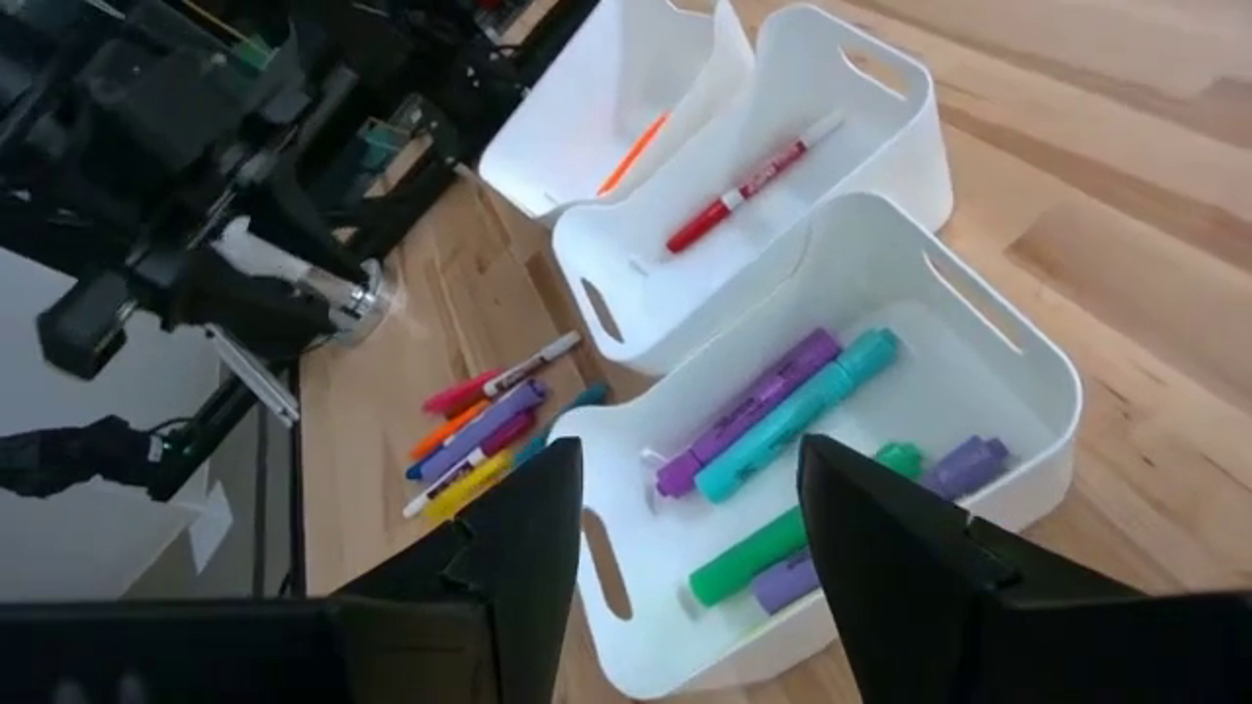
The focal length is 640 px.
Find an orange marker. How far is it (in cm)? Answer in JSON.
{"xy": [445, 431], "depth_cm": 49.4}
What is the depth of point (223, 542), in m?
2.43
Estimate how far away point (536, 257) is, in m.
0.54
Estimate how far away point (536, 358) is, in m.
0.46
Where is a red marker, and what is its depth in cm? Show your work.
Location: (715, 214)
Edges: (670, 248), (842, 116)
Apparent size = √((842 − 670)² + (248 − 116)²) = 217 px
Physical size ≈ 13.2 cm
Depth = focal length × physical size ÷ apparent size = 640 × 13.2 ÷ 217 = 38.9 cm
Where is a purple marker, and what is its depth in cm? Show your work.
Location: (814, 352)
Edges: (661, 493), (830, 336)
Apparent size = √((830 − 661)² + (493 − 336)²) = 231 px
Physical size ≈ 11.9 cm
Depth = focal length × physical size ÷ apparent size = 640 × 11.9 ÷ 231 = 33.0 cm
